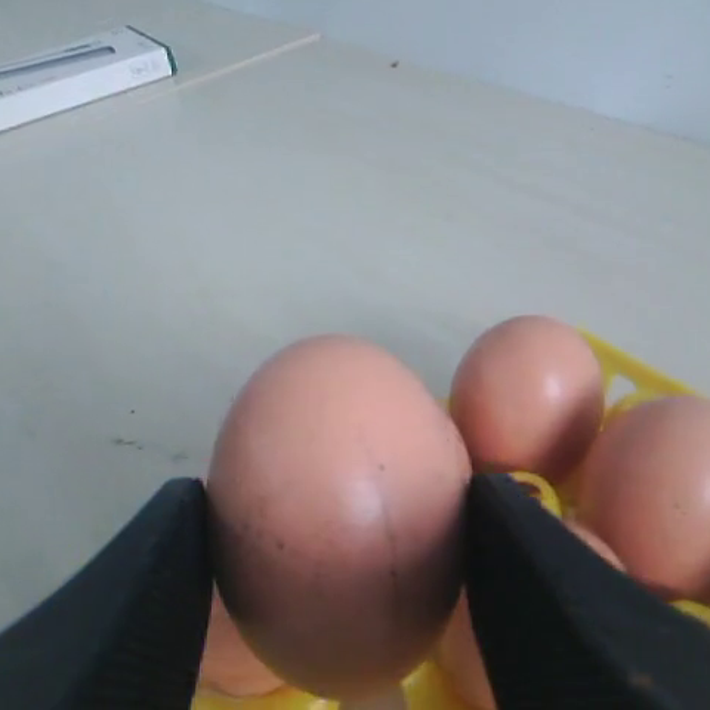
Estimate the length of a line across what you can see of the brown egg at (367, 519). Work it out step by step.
Real span ≈ 3.8 cm
Endpoints: (211, 506), (460, 527)
Apparent span = √((460 - 211)² + (527 - 506)²) = 250 px
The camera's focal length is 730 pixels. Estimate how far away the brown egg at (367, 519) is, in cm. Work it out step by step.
Depth = focal length × real span / apparent span = 730 × 3.8 / 250 = 11.1 cm
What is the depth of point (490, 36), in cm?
51.5
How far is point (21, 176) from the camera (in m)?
0.521
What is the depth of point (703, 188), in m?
0.381
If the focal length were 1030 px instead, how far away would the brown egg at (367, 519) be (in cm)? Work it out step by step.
Depth = focal length × real span / apparent span = 1030 × 3.8 / 250 = 15.7 cm
